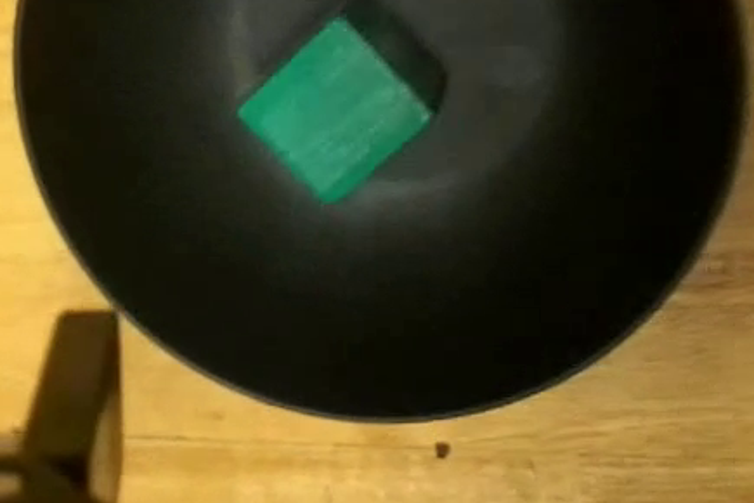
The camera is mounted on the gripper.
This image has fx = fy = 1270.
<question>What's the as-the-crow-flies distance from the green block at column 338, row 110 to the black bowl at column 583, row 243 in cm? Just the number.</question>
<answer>7.4</answer>
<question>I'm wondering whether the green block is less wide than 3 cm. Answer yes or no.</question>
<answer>no</answer>
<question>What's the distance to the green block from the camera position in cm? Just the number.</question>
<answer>34.3</answer>
